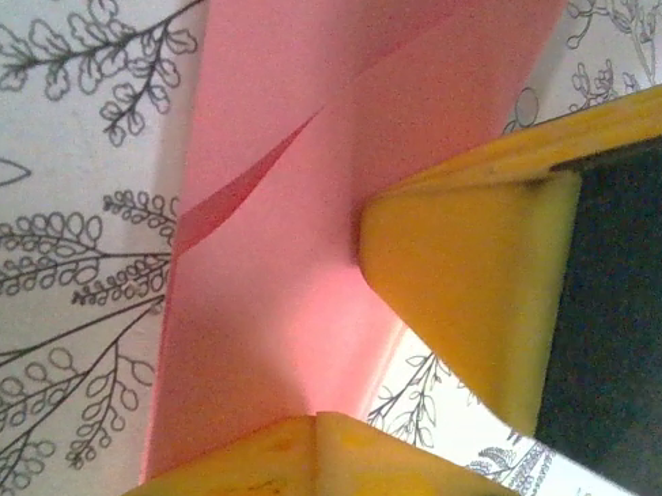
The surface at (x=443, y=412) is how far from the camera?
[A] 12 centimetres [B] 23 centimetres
[A] 12 centimetres
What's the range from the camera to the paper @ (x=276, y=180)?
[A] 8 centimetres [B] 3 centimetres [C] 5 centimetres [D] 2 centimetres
[A] 8 centimetres
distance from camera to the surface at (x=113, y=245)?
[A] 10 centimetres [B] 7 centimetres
[B] 7 centimetres
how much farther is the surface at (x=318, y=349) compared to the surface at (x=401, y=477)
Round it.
2 centimetres
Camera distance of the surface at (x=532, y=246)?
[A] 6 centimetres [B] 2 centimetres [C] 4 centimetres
[A] 6 centimetres
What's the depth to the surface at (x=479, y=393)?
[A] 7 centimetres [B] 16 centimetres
[A] 7 centimetres
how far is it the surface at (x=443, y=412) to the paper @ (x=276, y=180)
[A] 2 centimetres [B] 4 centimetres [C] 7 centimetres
[C] 7 centimetres
